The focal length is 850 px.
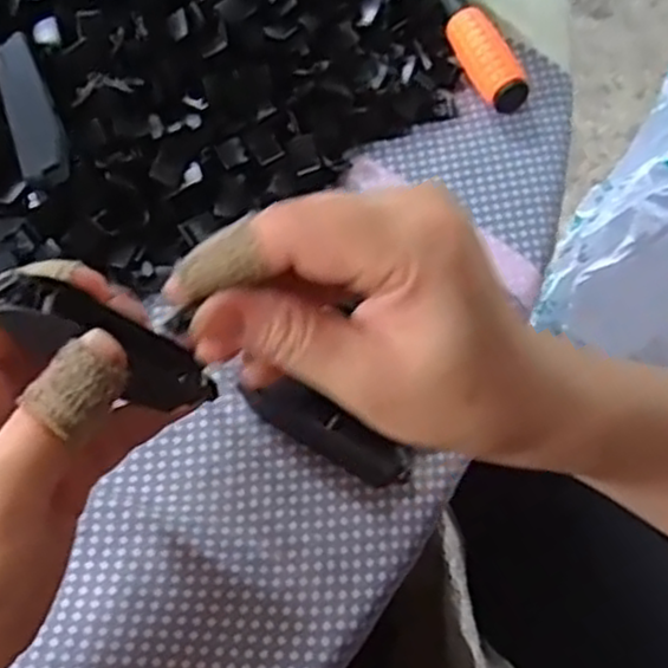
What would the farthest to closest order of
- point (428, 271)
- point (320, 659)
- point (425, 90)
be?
point (425, 90) > point (320, 659) > point (428, 271)

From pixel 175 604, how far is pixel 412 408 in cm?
12.8

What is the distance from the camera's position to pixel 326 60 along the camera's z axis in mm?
404

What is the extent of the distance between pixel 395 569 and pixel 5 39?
0.270 meters

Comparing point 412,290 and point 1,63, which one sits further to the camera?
point 1,63

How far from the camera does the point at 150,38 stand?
14.67 inches

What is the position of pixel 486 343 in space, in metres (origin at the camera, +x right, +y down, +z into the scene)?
(0.041, 0.003, 0.233)

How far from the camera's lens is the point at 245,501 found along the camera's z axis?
322 mm

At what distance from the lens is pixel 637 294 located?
109.6 cm

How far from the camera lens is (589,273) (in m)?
1.082

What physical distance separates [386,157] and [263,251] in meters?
0.198

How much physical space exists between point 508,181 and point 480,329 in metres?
0.193

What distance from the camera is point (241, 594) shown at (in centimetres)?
30.4

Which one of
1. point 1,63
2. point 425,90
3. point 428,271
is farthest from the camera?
point 425,90

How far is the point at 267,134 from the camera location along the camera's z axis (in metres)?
0.389

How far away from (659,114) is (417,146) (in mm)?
723

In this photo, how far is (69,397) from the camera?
22.9 centimetres

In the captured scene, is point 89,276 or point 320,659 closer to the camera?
point 89,276

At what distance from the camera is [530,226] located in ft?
1.296

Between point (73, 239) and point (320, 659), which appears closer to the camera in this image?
point (320, 659)

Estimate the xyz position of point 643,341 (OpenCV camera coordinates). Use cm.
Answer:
(40.5, 1.1, 115.4)

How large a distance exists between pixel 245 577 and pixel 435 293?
5.58 inches

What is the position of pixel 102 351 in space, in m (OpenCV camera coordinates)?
(-0.065, 0.005, 0.233)
